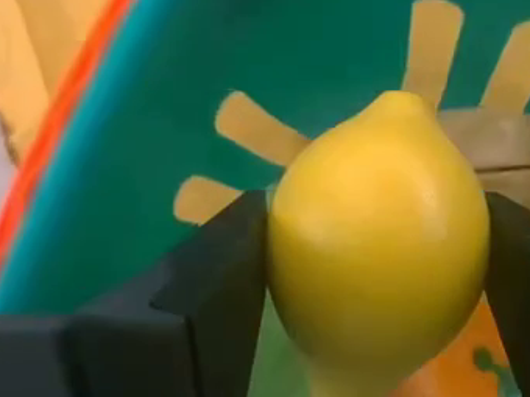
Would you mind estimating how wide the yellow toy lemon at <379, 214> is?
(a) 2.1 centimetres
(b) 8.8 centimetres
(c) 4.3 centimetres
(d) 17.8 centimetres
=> (c)
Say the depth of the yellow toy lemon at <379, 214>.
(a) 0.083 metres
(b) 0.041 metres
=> (a)
